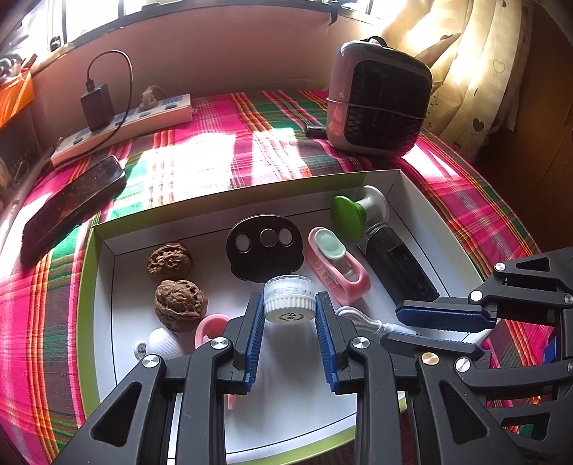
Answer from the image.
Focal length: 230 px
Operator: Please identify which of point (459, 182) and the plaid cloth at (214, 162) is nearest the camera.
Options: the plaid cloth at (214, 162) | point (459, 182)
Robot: the plaid cloth at (214, 162)
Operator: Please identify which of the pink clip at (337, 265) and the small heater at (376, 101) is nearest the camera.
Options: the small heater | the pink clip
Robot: the pink clip
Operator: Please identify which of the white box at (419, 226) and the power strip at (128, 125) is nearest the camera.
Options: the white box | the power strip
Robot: the white box
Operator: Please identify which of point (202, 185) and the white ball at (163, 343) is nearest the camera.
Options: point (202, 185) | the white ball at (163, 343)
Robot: the white ball at (163, 343)
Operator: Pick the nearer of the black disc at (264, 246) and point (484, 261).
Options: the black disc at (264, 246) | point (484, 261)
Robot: the black disc at (264, 246)
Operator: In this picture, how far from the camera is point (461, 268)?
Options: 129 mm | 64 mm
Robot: 129 mm
